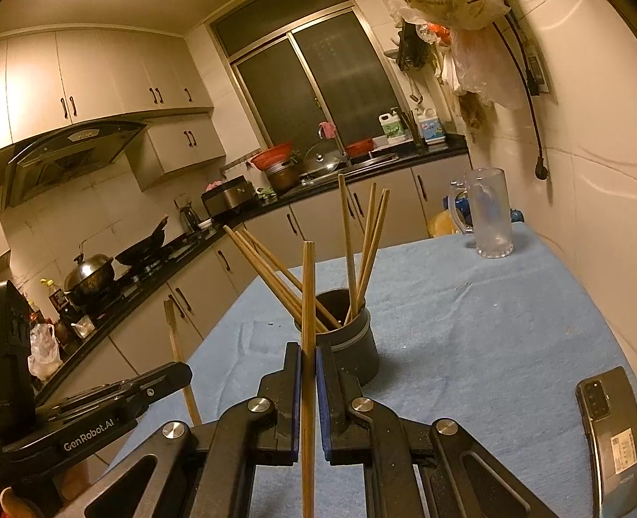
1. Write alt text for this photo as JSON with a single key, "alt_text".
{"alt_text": "A gripper in a kitchen holds a wooden stick upright near a dark cup of similar sticks."}
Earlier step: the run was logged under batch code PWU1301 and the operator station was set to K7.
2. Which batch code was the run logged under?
PWU1301
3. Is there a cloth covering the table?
Yes, a blue one.
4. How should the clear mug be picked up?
Gently, by its handle, keeping it upright.
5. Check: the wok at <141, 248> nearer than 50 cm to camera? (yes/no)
No
